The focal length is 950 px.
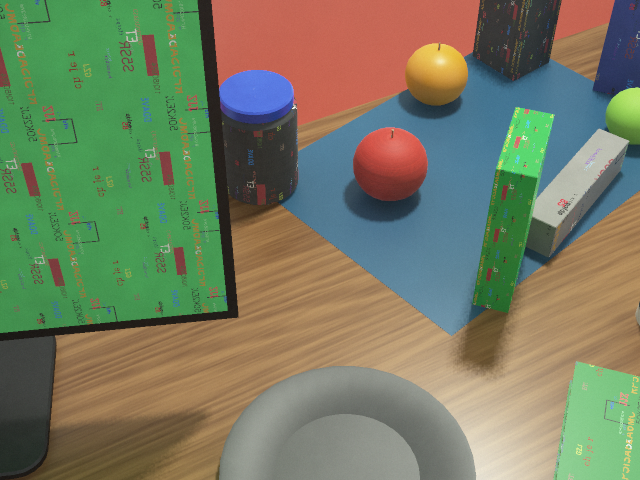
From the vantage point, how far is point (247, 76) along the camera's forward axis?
1.022 metres

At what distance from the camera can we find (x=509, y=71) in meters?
1.238

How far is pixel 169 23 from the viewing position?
0.620 meters

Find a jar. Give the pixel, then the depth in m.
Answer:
[259,136], 0.993 m

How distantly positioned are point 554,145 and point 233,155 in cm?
39.8

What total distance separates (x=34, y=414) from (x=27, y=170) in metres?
0.271

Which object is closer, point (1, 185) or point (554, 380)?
point (1, 185)

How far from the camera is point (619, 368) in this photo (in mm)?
908

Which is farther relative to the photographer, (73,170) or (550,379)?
(550,379)

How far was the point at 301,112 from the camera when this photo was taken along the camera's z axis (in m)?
2.709

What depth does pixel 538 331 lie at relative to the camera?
0.940 metres

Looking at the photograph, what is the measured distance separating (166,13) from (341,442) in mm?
416

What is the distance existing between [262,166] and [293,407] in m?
0.284

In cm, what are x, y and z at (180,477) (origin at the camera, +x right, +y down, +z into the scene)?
(-12.1, 20.6, 82.2)

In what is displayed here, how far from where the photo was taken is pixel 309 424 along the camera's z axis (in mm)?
856

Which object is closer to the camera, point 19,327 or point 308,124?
point 19,327

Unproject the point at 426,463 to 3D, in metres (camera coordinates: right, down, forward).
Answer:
(0.093, 0.194, 0.825)

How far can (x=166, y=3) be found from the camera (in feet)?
1.999
